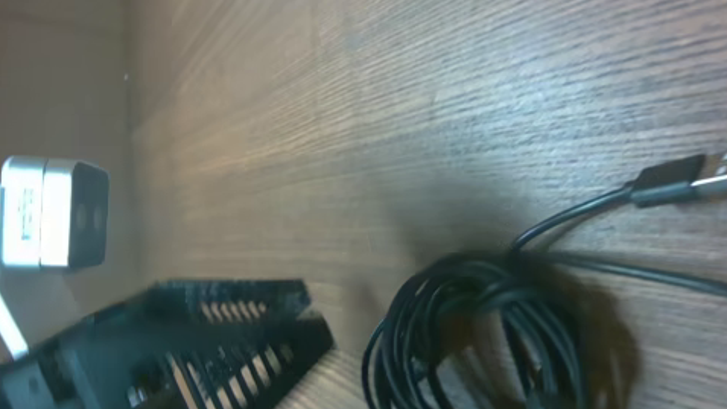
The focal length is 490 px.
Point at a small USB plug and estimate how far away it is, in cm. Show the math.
Pixel: (703, 175)
Edges: (694, 155), (701, 197)
Apparent size = sqrt((701 - 694)^2 + (197 - 155)^2) = 43 px
True size: about 1.2 cm
Distance = focal length * true size / apparent size = 490 * 1.2 / 43 = 13.7 cm
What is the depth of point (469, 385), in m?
0.210
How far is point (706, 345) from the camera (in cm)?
13.5
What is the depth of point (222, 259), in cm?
46.5
